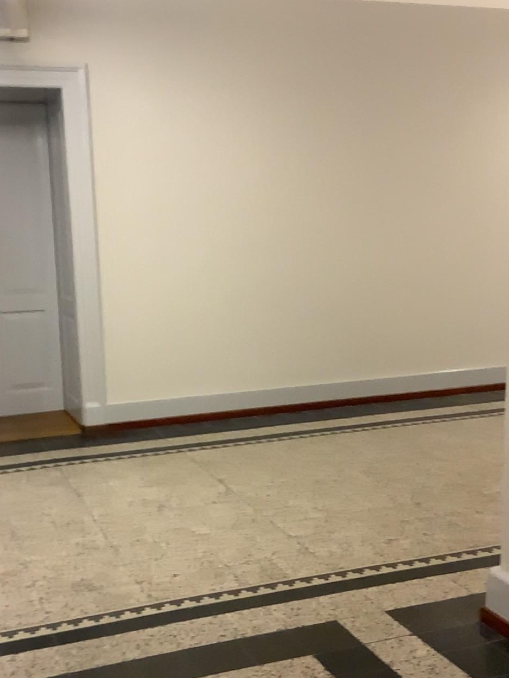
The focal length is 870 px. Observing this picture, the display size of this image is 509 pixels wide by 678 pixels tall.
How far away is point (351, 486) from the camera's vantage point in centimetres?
476

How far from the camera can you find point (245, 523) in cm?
421

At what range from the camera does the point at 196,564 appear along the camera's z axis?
3.73 meters

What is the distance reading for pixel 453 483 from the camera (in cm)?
485

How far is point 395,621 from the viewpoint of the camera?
320cm

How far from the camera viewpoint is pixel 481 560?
12.5 feet

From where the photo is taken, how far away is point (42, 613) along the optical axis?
128 inches

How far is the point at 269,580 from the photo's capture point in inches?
140
